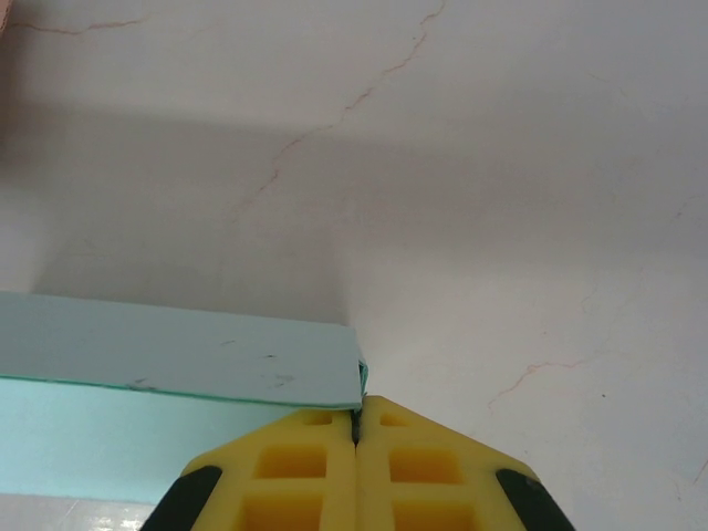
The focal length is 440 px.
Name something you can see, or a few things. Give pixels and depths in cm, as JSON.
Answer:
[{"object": "white table", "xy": [498, 167], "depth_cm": 22.9}, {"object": "pale teal paper box", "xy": [188, 365], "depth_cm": 9.0}]

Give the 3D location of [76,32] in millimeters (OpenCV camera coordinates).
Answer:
(-141, -120, 221)

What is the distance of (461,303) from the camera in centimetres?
22.2

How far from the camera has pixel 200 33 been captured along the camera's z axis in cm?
22.5

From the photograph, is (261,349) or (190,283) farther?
(190,283)

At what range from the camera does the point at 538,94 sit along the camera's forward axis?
0.234m

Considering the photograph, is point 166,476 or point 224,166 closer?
point 166,476

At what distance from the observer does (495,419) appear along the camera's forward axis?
0.716 ft

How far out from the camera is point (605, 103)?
0.773 feet

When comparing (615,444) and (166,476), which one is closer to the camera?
(166,476)

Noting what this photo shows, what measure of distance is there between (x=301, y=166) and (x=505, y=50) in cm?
12.8

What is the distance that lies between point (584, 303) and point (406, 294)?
0.309 ft

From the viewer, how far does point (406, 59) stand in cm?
23.1

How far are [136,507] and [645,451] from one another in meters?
0.255

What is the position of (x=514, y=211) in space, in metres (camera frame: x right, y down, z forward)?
(0.086, -0.028, 0.227)

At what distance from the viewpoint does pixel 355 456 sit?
2.65 inches

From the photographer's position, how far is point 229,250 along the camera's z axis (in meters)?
0.217

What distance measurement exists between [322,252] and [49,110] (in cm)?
15.6
